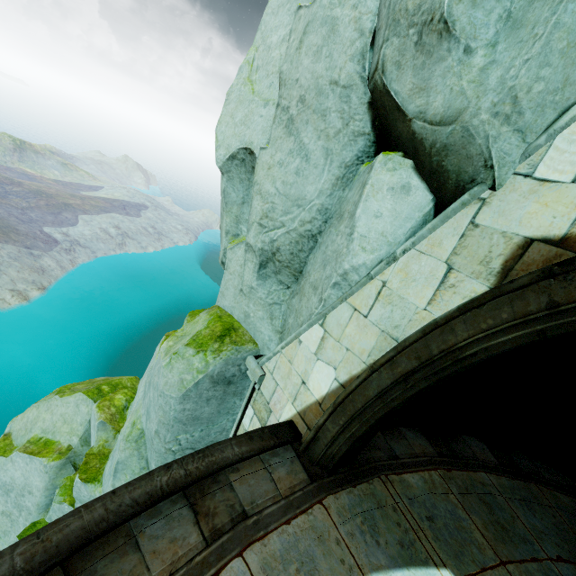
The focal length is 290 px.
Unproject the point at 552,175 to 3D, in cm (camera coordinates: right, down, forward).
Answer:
(179, -77, 195)

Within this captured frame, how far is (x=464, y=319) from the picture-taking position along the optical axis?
2.27 meters

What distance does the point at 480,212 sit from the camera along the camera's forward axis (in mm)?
2277

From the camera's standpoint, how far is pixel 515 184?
211 cm

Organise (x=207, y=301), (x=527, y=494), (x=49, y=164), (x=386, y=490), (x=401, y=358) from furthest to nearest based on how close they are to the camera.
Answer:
(x=49, y=164)
(x=207, y=301)
(x=527, y=494)
(x=386, y=490)
(x=401, y=358)

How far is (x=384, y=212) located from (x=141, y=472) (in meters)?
7.10

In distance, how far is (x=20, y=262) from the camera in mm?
27438

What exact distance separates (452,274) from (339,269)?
3.66 feet

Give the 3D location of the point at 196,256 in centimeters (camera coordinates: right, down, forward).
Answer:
(-1742, -592, 5491)

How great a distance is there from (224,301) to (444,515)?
188 inches

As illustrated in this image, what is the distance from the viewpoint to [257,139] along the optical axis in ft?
15.9

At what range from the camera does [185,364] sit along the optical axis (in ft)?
16.6

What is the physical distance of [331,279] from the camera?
3.31 m

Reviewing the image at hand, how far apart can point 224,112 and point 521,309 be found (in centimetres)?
606

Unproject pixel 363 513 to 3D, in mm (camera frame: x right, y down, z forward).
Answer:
(816, 2449, 3129)

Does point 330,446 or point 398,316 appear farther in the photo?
point 330,446

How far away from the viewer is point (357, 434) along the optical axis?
3105 mm

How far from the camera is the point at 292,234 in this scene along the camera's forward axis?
4.28 m

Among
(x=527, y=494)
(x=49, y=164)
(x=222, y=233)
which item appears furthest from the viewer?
(x=49, y=164)

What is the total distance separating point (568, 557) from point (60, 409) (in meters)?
12.6

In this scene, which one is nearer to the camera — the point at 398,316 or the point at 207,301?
the point at 398,316

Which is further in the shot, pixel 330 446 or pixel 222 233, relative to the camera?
pixel 222 233

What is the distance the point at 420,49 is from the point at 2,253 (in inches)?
1434
